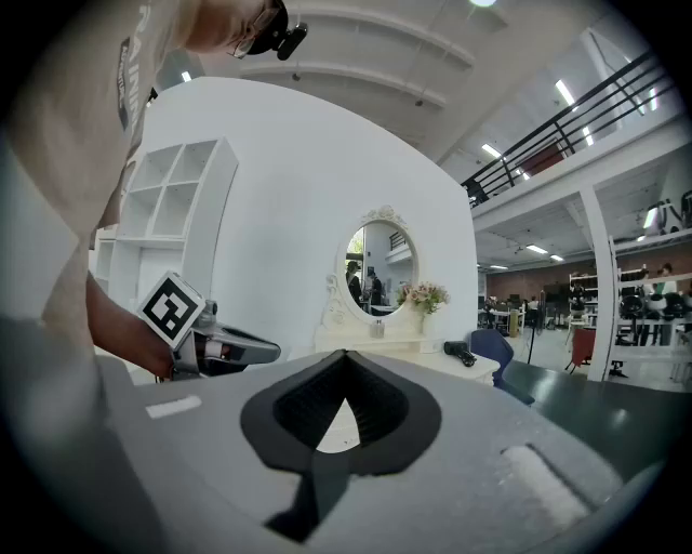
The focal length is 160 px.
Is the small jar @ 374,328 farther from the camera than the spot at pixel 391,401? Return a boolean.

true

